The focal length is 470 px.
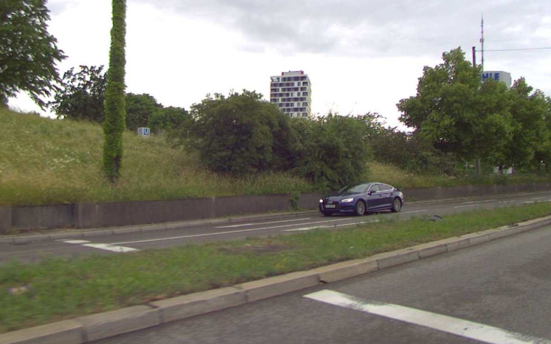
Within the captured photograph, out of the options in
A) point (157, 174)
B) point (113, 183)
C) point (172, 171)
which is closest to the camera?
point (113, 183)

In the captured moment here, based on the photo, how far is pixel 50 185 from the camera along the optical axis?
49.4 ft

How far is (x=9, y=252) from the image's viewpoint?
9716 mm

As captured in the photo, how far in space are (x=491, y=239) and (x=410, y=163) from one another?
23062 millimetres

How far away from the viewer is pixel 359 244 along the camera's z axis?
878 centimetres

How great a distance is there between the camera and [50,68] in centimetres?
2910

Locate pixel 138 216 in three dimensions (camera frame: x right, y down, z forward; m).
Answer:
(-4.84, 1.50, 16.00)

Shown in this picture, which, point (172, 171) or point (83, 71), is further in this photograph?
point (83, 71)

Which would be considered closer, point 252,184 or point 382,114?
point 252,184

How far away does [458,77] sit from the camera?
3927 cm

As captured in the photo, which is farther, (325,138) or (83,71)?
(83,71)

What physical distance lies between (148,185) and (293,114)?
13699mm

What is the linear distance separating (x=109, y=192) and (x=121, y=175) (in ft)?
6.78

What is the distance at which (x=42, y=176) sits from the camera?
1545 centimetres

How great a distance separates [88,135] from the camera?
75.1 ft

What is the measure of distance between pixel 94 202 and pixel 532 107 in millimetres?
42933

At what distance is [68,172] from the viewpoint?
55.3 feet

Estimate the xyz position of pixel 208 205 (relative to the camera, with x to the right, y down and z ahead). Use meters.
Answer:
(-2.67, 1.26, 18.26)

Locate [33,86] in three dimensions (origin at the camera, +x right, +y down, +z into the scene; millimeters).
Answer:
(-16717, -5725, 30209)

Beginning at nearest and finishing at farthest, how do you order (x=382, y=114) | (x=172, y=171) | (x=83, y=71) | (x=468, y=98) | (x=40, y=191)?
(x=40, y=191)
(x=172, y=171)
(x=468, y=98)
(x=382, y=114)
(x=83, y=71)

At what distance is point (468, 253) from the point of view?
9.06 m

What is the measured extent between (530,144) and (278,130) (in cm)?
3074

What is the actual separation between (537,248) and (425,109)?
31.1m
